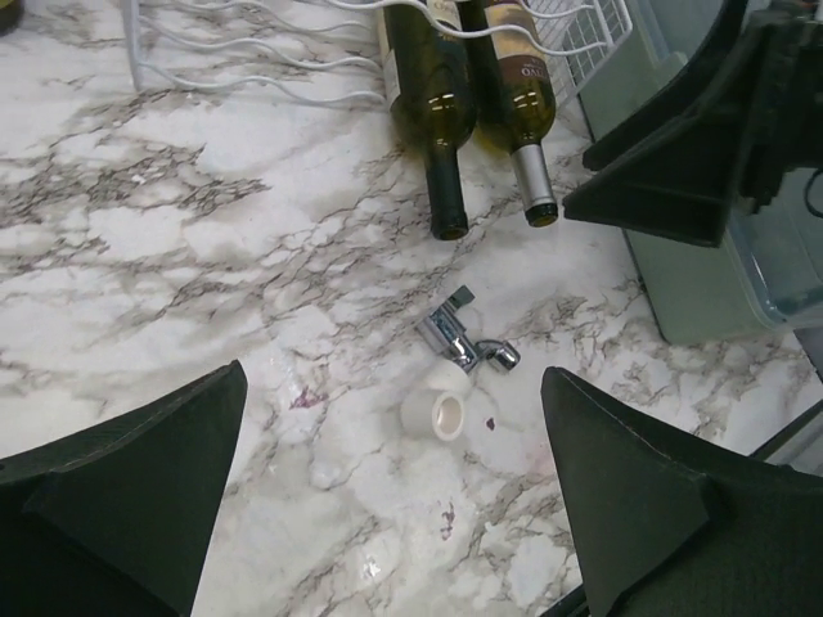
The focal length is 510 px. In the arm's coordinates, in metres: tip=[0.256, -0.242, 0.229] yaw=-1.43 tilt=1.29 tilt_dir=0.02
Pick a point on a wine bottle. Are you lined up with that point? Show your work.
Wine bottle: at (432, 109)
Spot straight below the gripper: (277, 458)
Offset right in the picture ≈ 0.085 m
Offset up in the picture ≈ 0.271 m
Picture right, in the arm's axes = (cos(yaw), sin(yaw)) = (cos(-1.43), sin(-1.43)) = (0.140, -0.990)
Picture up, in the arm's axes = (-sin(yaw), cos(yaw)) = (0.990, 0.140)
Move = offset right * picture right + offset up * picture up = 0.085 * (0.140, -0.990) + 0.271 * (0.990, 0.140) = (0.280, -0.046) m
Goal = tip + move = (0.256, -0.242) + (0.280, -0.046) = (0.536, -0.288) m
Distance to move = sqrt(0.280^2 + (-0.046)^2) = 0.284 m
Lined up (within 0.02 m)? 0.284 >= 0.02, so no
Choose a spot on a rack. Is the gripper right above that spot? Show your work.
Rack: at (270, 48)
Spot straight below the gripper: (277, 458)
Offset right in the picture ≈ -0.044 m
Offset up in the picture ≈ 0.345 m
Picture right, in the arm's axes = (cos(yaw), sin(yaw)) = (cos(-1.43), sin(-1.43)) = (0.140, -0.990)
Picture up, in the arm's axes = (-sin(yaw), cos(yaw)) = (0.990, 0.140)
Move = offset right * picture right + offset up * picture up = -0.044 * (0.140, -0.990) + 0.345 * (0.990, 0.140) = (0.335, 0.092) m
Goal = tip + move = (0.256, -0.242) + (0.335, 0.092) = (0.591, -0.150) m
Distance to move = sqrt(0.335^2 + 0.092^2) = 0.347 m
Lined up (within 0.02 m)? 0.347 >= 0.02, so no
